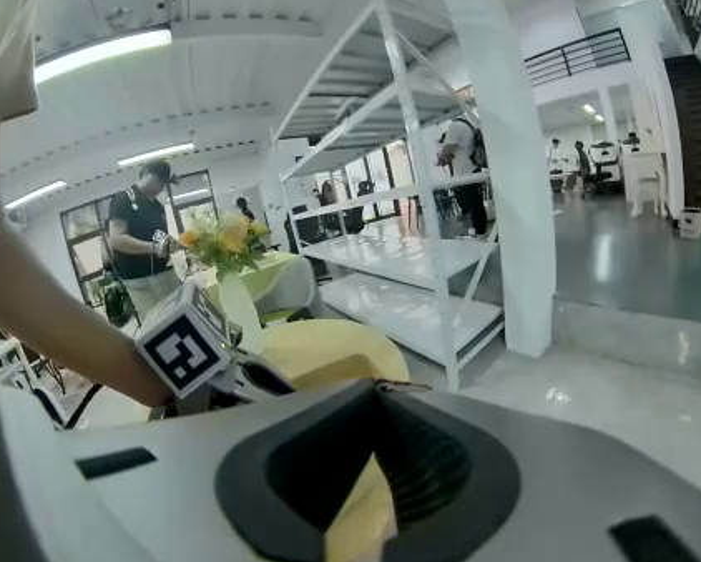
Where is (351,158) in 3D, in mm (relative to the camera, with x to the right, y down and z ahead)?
(-5, -1175, 2247)

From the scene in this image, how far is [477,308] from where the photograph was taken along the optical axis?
1569 millimetres

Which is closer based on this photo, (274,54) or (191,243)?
(191,243)

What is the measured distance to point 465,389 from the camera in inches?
47.29

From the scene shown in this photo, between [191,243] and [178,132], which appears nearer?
[191,243]

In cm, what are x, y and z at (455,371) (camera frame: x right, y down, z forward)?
(52.9, 47.3, 119.3)

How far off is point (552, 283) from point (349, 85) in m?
1.858

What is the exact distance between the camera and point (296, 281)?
53.83 inches

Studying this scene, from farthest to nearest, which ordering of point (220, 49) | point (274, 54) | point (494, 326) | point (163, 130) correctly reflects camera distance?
point (163, 130), point (274, 54), point (220, 49), point (494, 326)

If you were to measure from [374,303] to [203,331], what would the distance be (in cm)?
197.2

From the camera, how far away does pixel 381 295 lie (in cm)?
228.1

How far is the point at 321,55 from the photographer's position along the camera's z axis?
207.8 centimetres

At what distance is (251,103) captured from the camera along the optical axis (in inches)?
131.35

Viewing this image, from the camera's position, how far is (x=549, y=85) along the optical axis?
3.826m

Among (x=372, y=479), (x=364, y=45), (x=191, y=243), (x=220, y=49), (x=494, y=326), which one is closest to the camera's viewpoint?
(x=372, y=479)

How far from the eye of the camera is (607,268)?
1201mm

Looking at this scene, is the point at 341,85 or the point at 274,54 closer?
the point at 341,85

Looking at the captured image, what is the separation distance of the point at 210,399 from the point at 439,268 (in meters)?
0.971

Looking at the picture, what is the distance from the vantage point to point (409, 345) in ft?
4.834

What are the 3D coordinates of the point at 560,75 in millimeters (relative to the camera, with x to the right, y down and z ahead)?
(4804, -4654, 3472)

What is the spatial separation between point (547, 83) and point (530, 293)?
21.553 ft

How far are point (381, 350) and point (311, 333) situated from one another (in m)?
0.214

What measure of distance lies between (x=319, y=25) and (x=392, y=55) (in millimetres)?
1978
